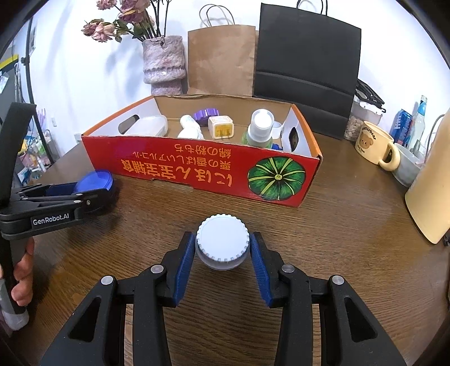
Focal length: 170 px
- the white ribbed cap near (222, 235) compared to the blue lid near (97, 179), nearer: The white ribbed cap.
- straight-line distance the white ribbed cap near (222, 235) to the blue lid near (97, 179): 7 in.
